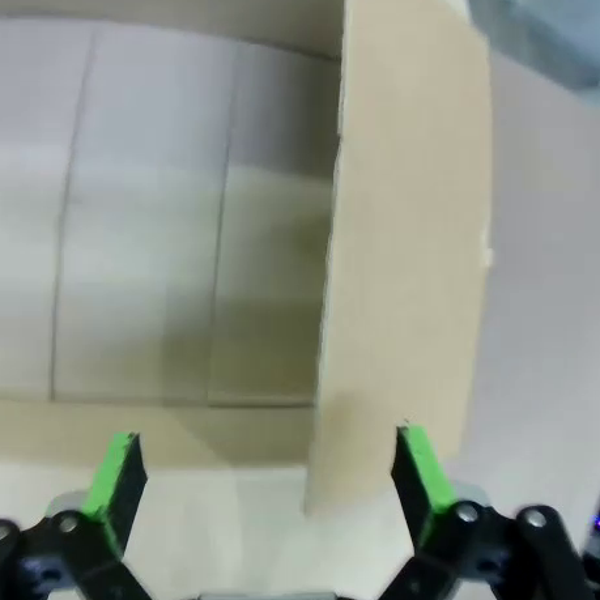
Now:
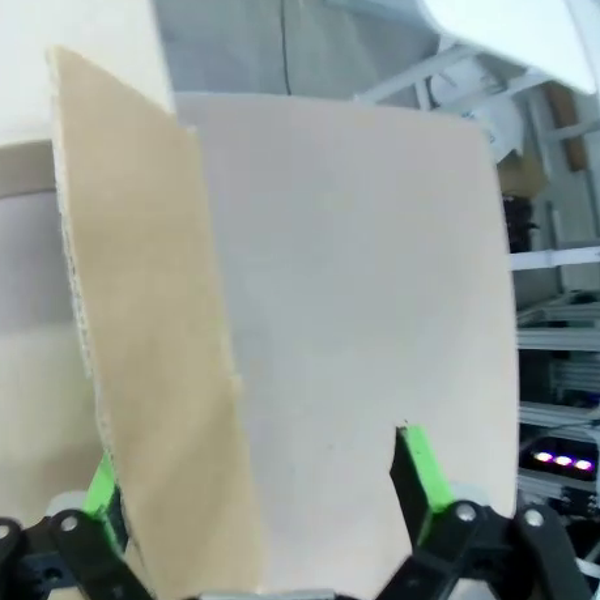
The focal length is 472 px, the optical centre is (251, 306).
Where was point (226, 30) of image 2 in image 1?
hidden
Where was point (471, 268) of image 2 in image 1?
out of view
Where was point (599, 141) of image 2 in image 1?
out of view
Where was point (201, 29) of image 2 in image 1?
hidden
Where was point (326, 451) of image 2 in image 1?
[479, 390]
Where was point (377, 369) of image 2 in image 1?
[538, 328]
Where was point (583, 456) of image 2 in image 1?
out of view
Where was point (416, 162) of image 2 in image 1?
out of view
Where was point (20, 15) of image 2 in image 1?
out of view
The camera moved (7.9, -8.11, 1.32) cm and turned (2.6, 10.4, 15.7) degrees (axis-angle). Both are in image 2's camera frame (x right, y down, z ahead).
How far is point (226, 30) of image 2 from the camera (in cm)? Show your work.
Match in image 1: hidden, so can't triangulate
Estimated depth ≈ 123.6 cm
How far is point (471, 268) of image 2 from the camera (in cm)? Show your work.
Match in image 1: out of view, so can't triangulate
Estimated depth ≈ 47.3 cm
